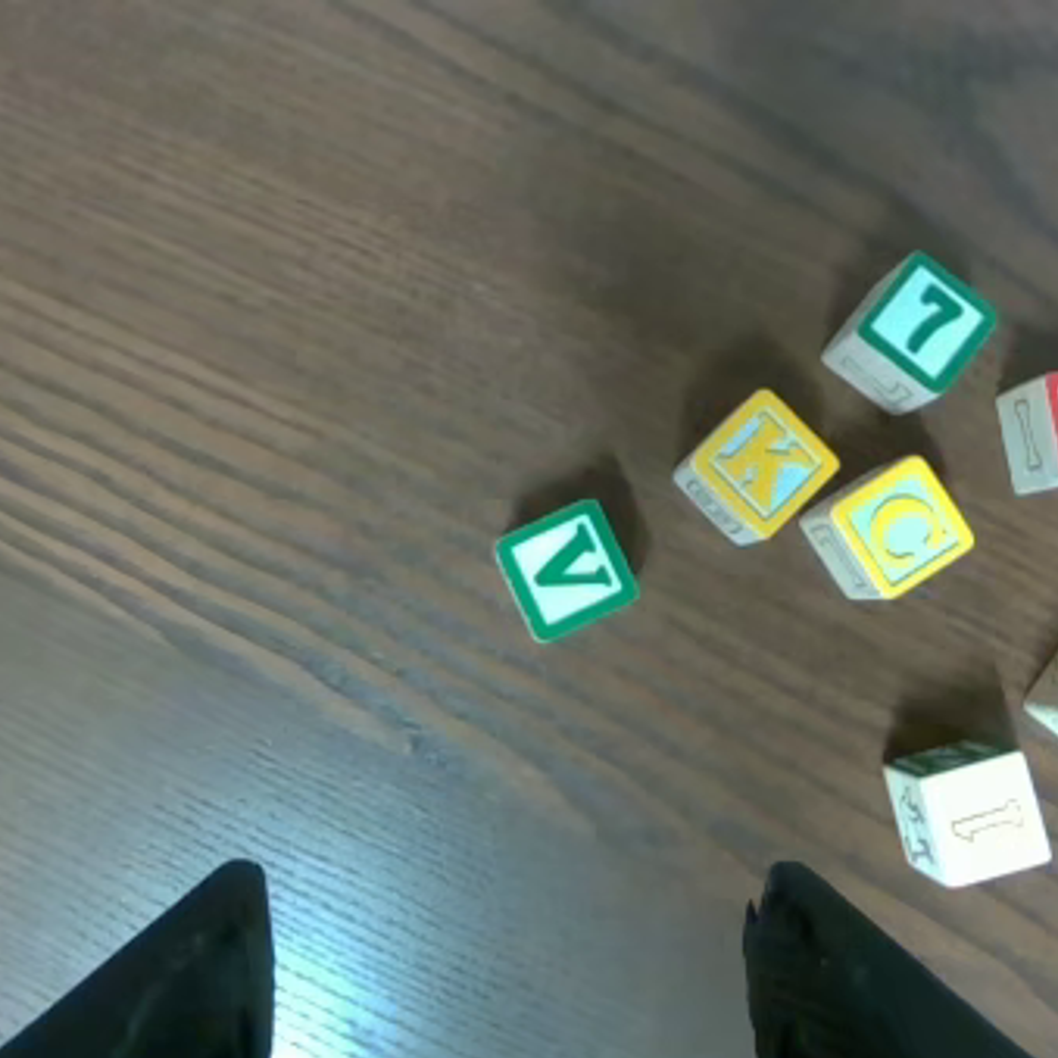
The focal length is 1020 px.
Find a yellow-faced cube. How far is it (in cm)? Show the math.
Location: (756, 469)
Edge pixels: (710, 515), (801, 425)
Size in pixels = sqrt((801 - 710)^2 + (515 - 425)^2) = 128 px
True size: about 3.4 cm
Depth = focal length * true size / size in pixels = 1020 * 3.4 / 128 = 27.1 cm
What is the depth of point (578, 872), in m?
0.30
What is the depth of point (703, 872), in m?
0.30
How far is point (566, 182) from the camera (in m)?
0.31
